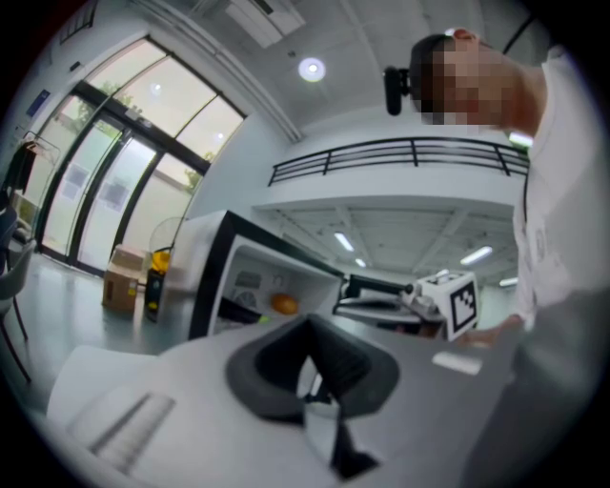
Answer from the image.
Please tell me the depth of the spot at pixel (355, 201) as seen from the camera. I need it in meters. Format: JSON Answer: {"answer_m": 1.94}
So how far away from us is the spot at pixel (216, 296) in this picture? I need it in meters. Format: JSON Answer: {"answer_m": 0.14}
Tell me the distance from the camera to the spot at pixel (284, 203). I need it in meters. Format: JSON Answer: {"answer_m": 2.62}
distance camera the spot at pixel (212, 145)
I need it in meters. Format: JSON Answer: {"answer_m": 2.33}
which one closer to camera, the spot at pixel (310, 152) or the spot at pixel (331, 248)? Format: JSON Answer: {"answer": "spot at pixel (310, 152)"}
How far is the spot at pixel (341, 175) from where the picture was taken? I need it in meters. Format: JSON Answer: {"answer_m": 2.11}
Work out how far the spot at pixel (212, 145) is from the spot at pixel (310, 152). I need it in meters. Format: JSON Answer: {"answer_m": 2.17}
